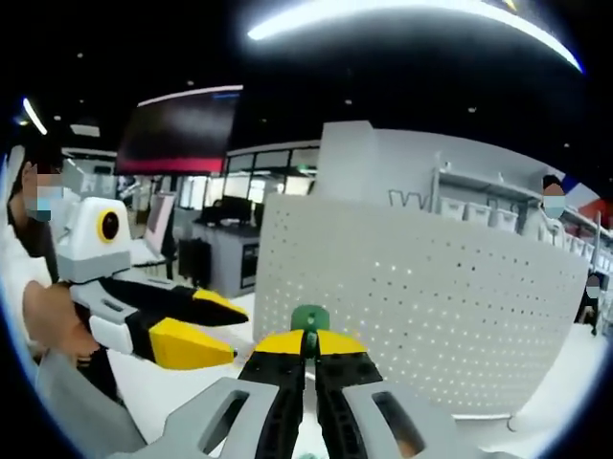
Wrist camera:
Q1. What's the distance to point <284, 174> from the camera position?
A1. around 4.064 meters

Q2. Could you estimate how far point <186, 153> is from the camera?
A2. around 0.557 meters

Q3. Report the depth value at point <337, 182>.
A3. around 2.838 meters

Q4. Work out whether point <330, 145> or point <338, 262> is the more distant one.
A4. point <330, 145>

Q5. Kindly provide the distance between point <284, 174> and point <338, 262>.
A5. around 4.002 meters

Q6. Find the real distance, not the image one, between point <337, 182> and point <289, 375>.
A6. around 2.928 meters

